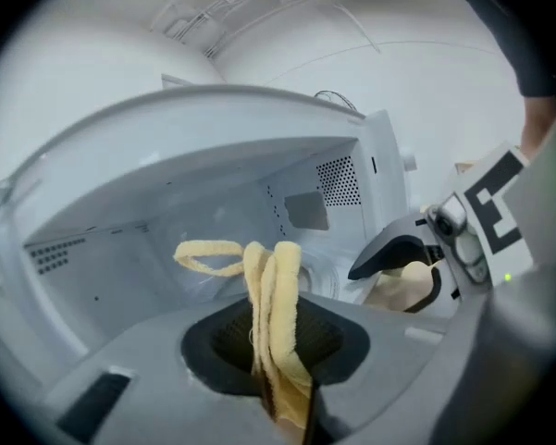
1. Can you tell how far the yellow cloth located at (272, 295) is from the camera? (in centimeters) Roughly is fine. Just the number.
7
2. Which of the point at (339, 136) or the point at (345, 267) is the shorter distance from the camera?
point at (339, 136)
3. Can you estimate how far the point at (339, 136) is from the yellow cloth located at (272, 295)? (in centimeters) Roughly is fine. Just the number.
14
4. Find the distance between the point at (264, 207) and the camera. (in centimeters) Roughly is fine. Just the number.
37
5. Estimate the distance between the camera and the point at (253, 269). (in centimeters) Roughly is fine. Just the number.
8
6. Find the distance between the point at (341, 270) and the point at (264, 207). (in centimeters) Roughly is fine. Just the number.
24
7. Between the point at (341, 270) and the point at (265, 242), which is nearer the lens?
point at (341, 270)
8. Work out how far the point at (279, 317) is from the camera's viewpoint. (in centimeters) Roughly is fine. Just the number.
7
